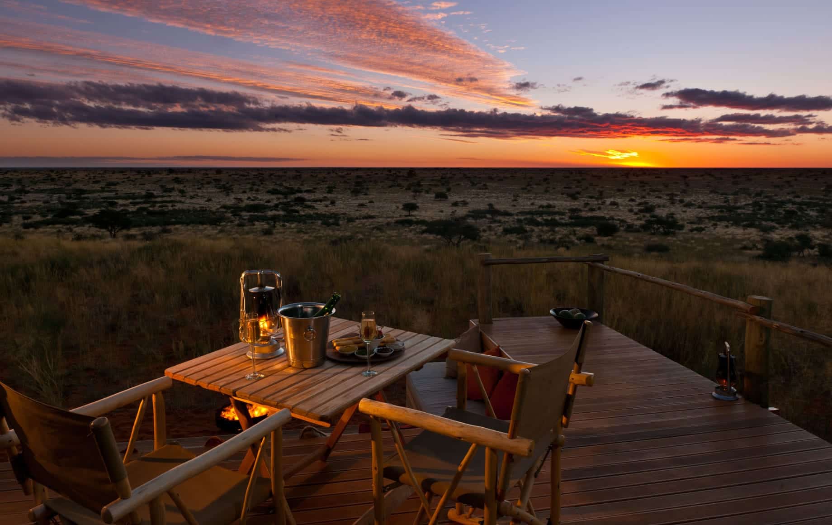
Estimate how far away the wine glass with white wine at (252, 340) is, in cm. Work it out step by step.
Opposite edges: (249, 313), (255, 380)
Actual size ≈ 36.3 cm
Size in the image = sqrt((255 - 249)^2 + (380 - 313)^2) = 67 px
Focal length ≈ 480 px
Depth = focal length * actual size / size in the image = 480 * 36.3 / 67 = 260.1 cm
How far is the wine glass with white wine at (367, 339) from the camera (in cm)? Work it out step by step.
Opposite edges: (369, 311), (369, 377)
Actual size ≈ 35.3 cm
Size in the image = 377 - 311 = 66 px
Depth = focal length * actual size / size in the image = 480 * 35.3 / 66 = 256.7 cm
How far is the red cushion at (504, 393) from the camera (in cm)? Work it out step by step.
Opposite edges: (508, 371), (498, 418)
Actual size ≈ 38.0 cm
Size in the image = sqrt((508 - 498)^2 + (418 - 371)^2) = 48 px
Depth = focal length * actual size / size in the image = 480 * 38.0 / 48 = 380.0 cm
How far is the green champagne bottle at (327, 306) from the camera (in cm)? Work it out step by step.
Opposite edges: (338, 292), (317, 317)
Actual size ≈ 17.0 cm
Size in the image = sqrt((338 - 317)^2 + (317 - 292)^2) = 33 px
Depth = focal length * actual size / size in the image = 480 * 17.0 / 33 = 247.3 cm
